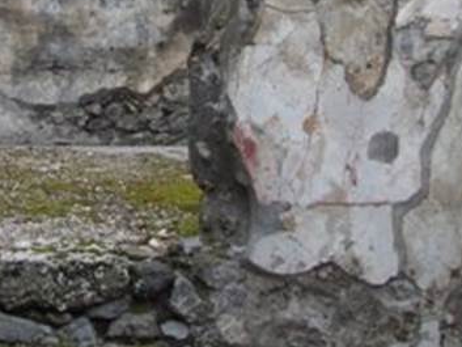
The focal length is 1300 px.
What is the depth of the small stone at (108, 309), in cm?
378.7
